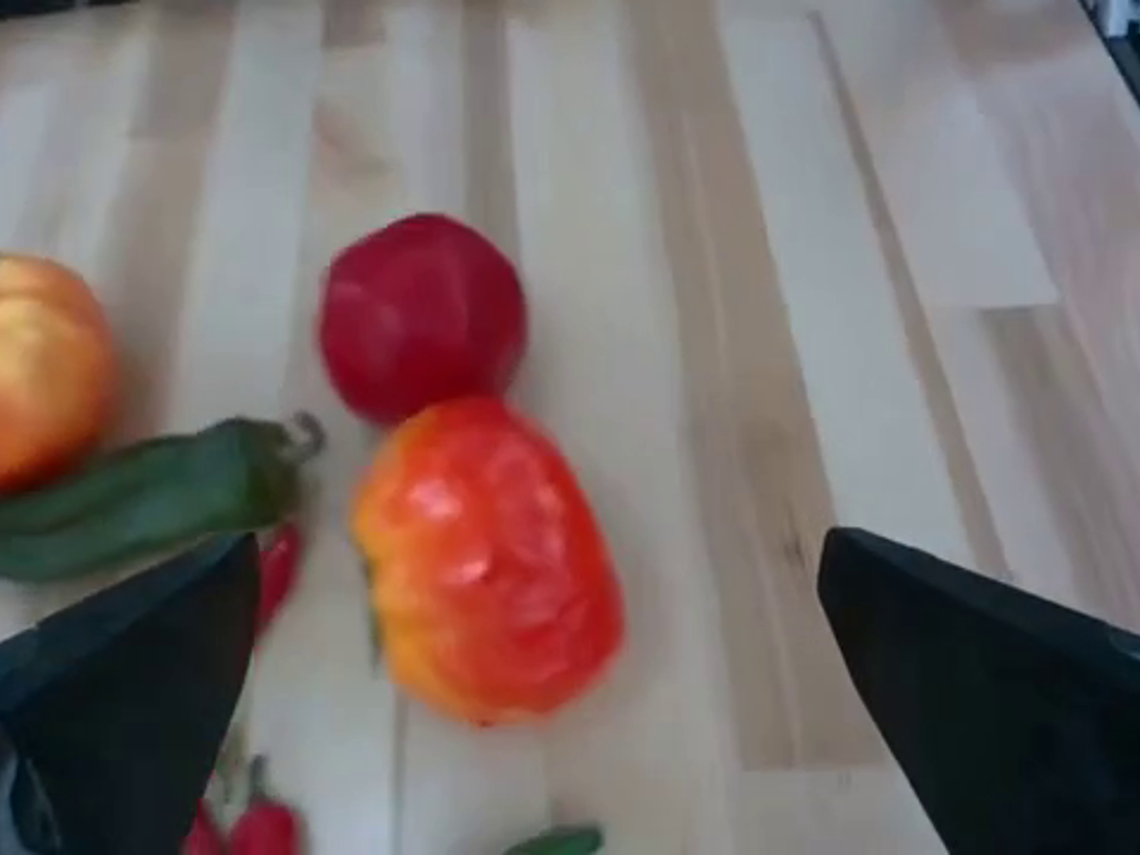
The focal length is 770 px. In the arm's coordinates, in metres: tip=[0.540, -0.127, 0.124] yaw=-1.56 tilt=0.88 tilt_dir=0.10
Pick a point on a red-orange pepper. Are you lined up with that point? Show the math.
Red-orange pepper: pixel (483, 559)
Where the gripper would land if lowered straight down: (552, 673)
Gap right in the image ≈ -0.013 m
Gap up in the image ≈ 0.021 m
Image right, in the arm's axes = (cos(yaw), sin(yaw)) = (cos(-1.56), sin(-1.56)) = (0.011, -1.000)
Image up, in the arm's axes = (-sin(yaw), cos(yaw)) = (1.000, 0.011)
Move = gap right · image right + gap up · image up = -0.013 · (0.011, -1.000) + 0.021 · (1.000, 0.011) = (0.021, 0.013) m
Goal = tip + move = (0.540, -0.127) + (0.021, 0.013) = (0.561, -0.114) m
Distance to move = √(0.021² + 0.013²) = 0.025 m
Lined up (within 0.02 m)? 0.025 ≥ 0.02, so no
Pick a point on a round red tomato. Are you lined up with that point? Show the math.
Round red tomato: pixel (423, 309)
Where the gripper would land if lowered straight down: (552, 673)
Gap right in the image ≈ -0.030 m
Gap up in the image ≈ 0.100 m
Image right, in the arm's axes = (cos(yaw), sin(yaw)) = (cos(-1.56), sin(-1.56)) = (0.011, -1.000)
Image up, in the arm's axes = (-sin(yaw), cos(yaw)) = (1.000, 0.011)
Move = gap right · image right + gap up · image up = -0.030 · (0.011, -1.000) + 0.100 · (1.000, 0.011) = (0.100, 0.031) m
Goal = tip + move = (0.540, -0.127) + (0.100, 0.031) = (0.640, -0.096) m
Distance to move = √(0.100² + 0.031²) = 0.105 m
Lined up (within 0.02 m)? 0.105 ≥ 0.02, so no
